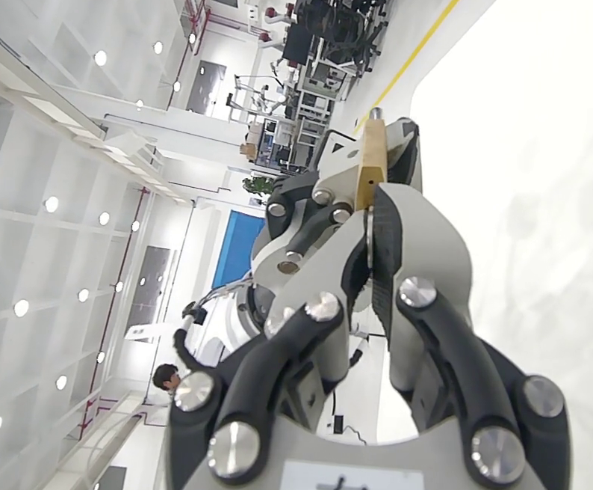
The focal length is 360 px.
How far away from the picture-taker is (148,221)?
7582mm

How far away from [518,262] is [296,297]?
313 millimetres

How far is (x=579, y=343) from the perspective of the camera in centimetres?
24.9

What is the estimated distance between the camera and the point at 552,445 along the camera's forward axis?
7.4cm

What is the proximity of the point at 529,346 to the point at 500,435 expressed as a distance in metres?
0.293

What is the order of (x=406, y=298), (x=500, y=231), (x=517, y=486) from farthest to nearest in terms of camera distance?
(x=500, y=231) > (x=406, y=298) > (x=517, y=486)

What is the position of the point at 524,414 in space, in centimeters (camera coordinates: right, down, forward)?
(5.3, 4.0, 7.9)

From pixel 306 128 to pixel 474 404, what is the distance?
251.69 inches

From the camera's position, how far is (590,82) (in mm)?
253

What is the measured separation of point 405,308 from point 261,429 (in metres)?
0.047

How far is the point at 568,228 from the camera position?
10.59 inches

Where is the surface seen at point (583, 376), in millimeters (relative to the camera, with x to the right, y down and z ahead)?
(213, 100, 242)

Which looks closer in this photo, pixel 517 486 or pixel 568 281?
pixel 517 486

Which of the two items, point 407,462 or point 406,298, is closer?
point 407,462

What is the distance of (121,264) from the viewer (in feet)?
24.372

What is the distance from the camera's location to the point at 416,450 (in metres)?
0.075

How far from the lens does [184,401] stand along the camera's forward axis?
0.307 feet

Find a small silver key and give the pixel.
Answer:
(371, 239)
